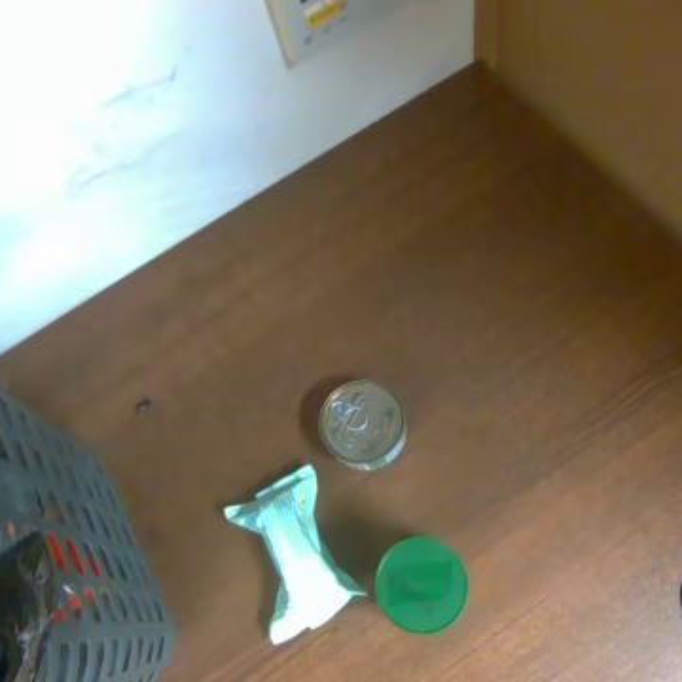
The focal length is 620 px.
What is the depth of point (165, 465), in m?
0.57
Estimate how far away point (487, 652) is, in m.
0.48
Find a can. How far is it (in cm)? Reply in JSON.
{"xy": [364, 429], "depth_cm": 53.6}
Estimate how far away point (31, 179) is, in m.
0.51
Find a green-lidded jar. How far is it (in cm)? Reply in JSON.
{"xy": [423, 574], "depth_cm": 43.5}
